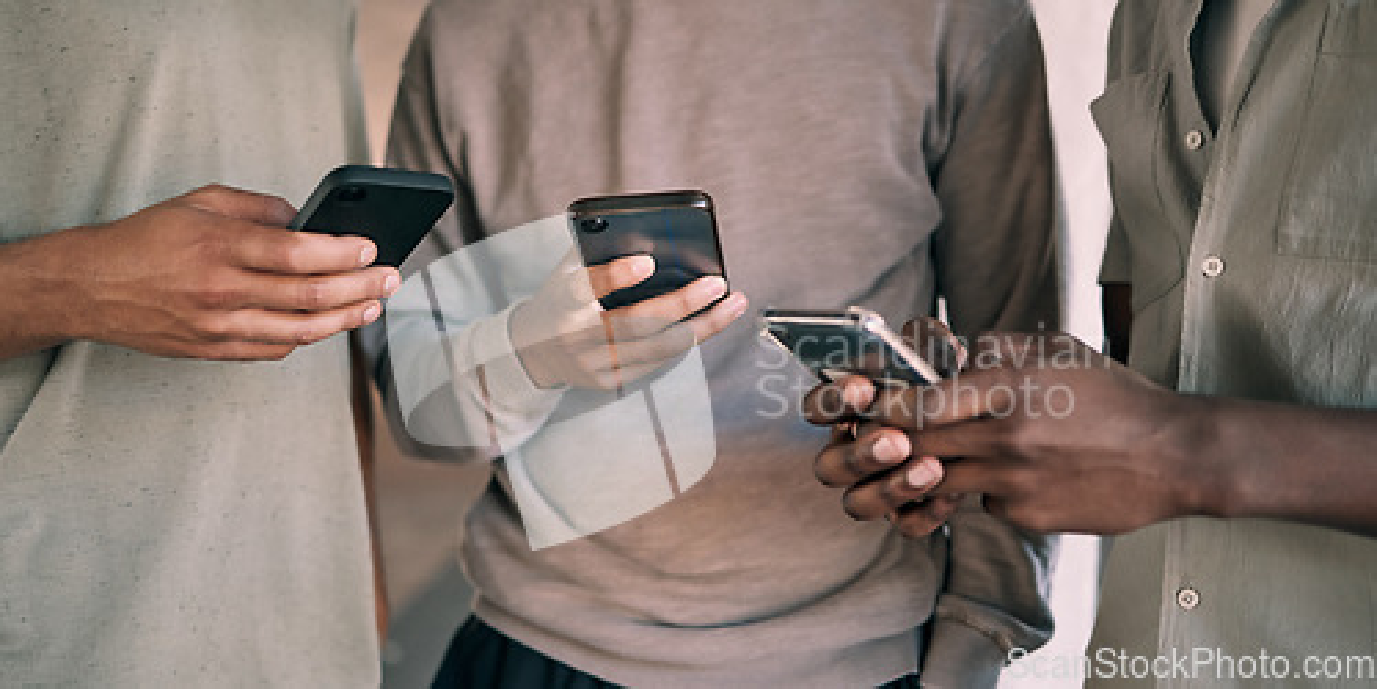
I'd like the distance from the camera to point [199, 299]. (Unit: centimeters) Round it. Digits only. 88
From where this photo was taken, how far away is the second smartphone at [651, 235], in centimeters? Round it. Digits only. 93
Judging from the image, how far is point [45, 133] from the phone held in hand at [846, 345], in centimeters? Round it. Digits only. 44
Give me the depth of the phone held in hand at [846, 345]. (Unit: centimeters) Round it. Digits only. 89
Determine the distance from point [199, 299] to the second smartphone at [651, 235]. (Unit: centimeters) Round it. Digits only. 22
depth of point [249, 332]
(Unit: centimeters) Round it. Digits only. 89
dist point [1317, 431] to point [249, 332], in centimeters? Round it. Digits only. 50
